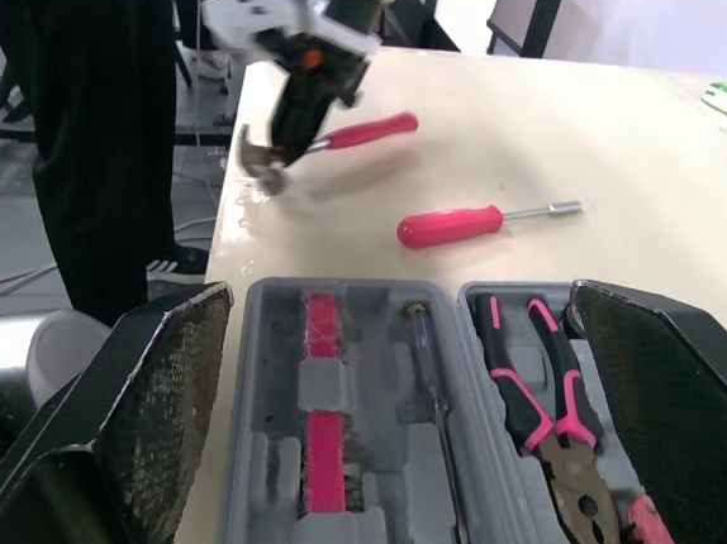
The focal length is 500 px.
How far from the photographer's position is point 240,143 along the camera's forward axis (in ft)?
1.335

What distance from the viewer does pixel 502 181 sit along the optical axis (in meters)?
0.433

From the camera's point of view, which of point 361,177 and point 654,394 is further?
point 361,177

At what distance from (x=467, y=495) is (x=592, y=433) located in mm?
74

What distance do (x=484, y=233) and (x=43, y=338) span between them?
31.8 centimetres

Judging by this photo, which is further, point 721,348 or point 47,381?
point 47,381

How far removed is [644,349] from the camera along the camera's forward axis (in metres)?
0.077

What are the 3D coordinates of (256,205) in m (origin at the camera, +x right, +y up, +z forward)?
(-0.083, 0.051, 0.382)

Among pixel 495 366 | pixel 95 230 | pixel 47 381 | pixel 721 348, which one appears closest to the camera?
pixel 721 348

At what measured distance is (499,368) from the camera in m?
0.268

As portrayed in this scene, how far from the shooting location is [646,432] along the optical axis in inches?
3.00

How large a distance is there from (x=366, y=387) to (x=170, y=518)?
0.645ft

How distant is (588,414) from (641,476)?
7.62 inches

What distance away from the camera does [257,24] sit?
0.281m

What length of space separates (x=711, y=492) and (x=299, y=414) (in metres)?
0.200

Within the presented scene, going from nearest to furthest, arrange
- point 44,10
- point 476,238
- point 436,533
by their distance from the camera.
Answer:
point 436,533 → point 476,238 → point 44,10

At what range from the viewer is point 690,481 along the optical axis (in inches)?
2.62

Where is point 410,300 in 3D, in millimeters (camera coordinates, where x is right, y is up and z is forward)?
(29, -17, 303)

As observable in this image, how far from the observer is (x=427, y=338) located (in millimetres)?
285

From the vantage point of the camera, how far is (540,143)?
49.3 cm

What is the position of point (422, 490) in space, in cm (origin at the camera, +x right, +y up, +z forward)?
(2.6, -9.8, 22.1)

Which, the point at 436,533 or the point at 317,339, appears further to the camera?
the point at 317,339

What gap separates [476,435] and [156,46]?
35.37 inches
